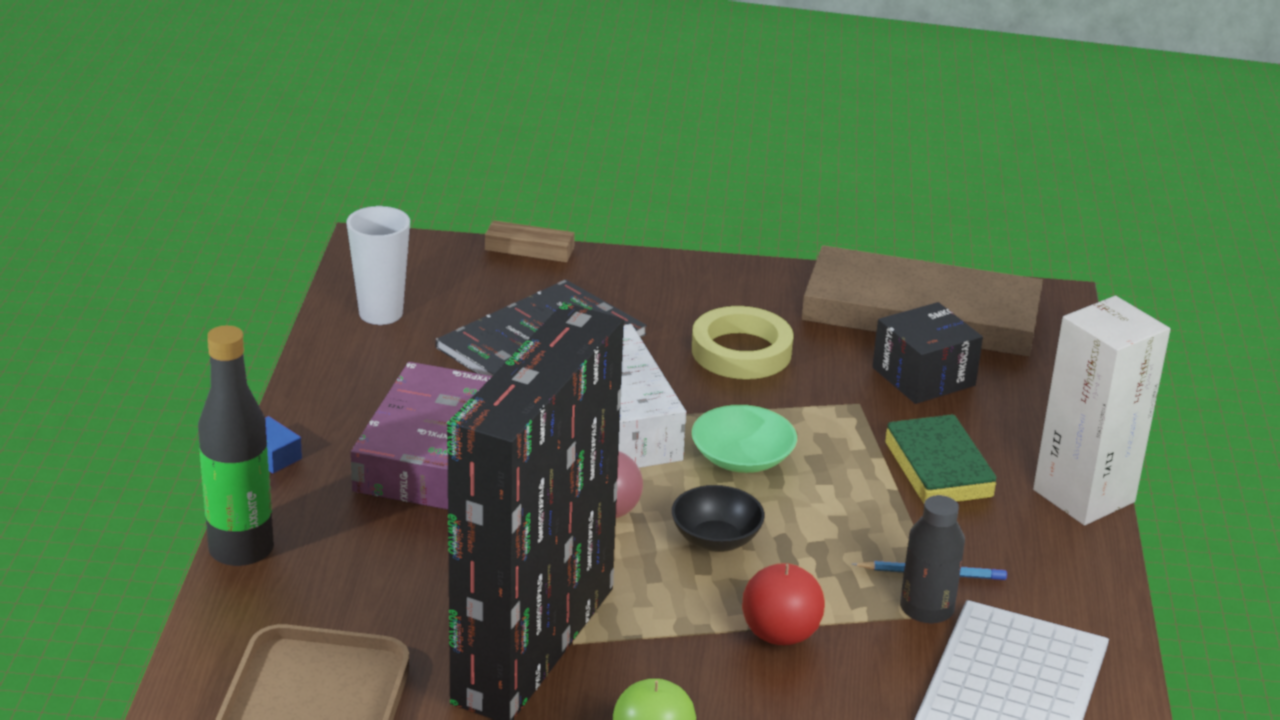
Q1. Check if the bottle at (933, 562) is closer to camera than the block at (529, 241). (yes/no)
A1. Yes

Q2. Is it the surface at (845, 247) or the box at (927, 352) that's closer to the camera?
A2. The box at (927, 352)

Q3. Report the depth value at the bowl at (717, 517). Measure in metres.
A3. 2.05 m

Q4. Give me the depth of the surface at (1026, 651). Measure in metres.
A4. 1.89 m

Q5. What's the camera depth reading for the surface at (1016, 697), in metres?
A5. 1.84 m

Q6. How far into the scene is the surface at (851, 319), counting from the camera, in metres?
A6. 2.36 m

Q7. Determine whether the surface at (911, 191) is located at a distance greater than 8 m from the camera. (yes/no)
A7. No

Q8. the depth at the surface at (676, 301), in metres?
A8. 2.40 m

